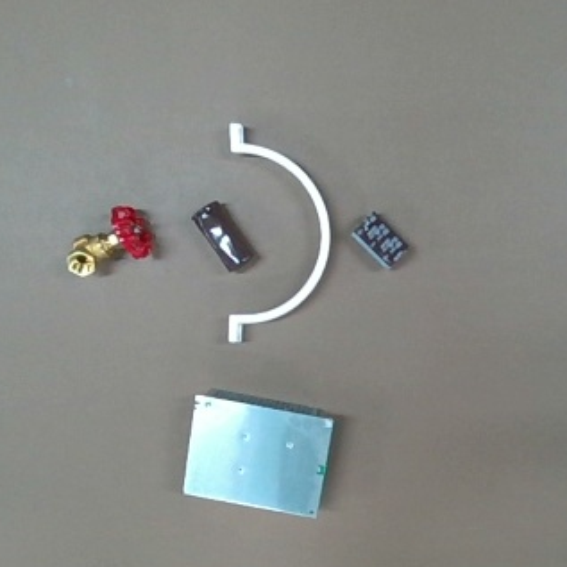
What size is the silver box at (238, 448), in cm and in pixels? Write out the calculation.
Physical size: about 13.0 cm
Edge pixels: (189, 440), (327, 465)
Size in the image = sqrt((327 - 189)^2 + (465 - 440)^2) = 140 px
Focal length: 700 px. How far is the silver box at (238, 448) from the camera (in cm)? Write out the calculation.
Depth = focal length * physical size / size in the image = 700 * 13.0 / 140 = 65.0 cm
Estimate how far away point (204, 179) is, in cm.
64.7
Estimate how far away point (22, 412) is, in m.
0.695
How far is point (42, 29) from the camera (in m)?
0.634
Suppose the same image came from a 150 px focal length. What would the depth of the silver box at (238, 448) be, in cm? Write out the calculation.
Depth = focal length * physical size / size in the image = 150 * 13.0 / 140 = 13.9 cm
